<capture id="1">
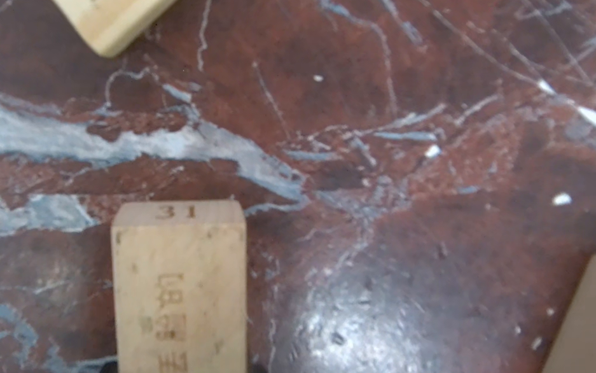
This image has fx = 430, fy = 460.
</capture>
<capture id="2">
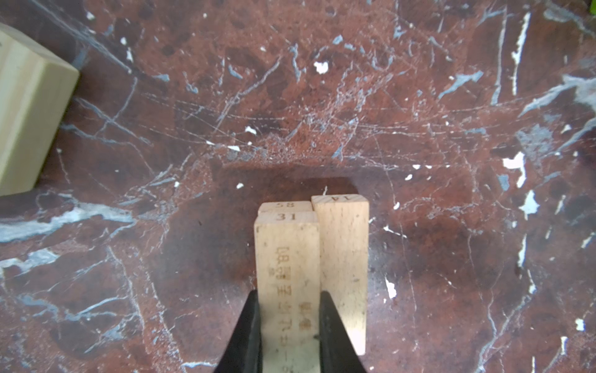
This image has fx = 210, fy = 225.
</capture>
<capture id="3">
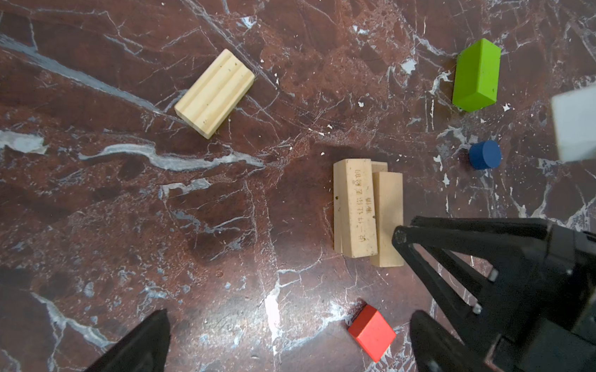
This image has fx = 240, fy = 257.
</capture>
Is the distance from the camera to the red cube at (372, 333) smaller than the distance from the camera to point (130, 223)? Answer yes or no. no
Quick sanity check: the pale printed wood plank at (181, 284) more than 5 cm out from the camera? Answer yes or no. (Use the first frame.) yes
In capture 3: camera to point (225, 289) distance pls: ~18.3 cm
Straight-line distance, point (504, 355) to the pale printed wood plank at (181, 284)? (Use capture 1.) ~7.9 cm
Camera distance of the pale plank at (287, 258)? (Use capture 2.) ~8.0 cm
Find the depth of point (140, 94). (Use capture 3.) ~17.5 cm
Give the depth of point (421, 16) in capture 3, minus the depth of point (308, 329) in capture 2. 19.2 cm
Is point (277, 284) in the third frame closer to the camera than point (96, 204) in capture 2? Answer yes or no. no
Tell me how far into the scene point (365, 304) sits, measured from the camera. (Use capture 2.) ~10.1 cm
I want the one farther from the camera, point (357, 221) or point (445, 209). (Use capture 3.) point (445, 209)
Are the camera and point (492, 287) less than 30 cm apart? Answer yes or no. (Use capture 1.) yes
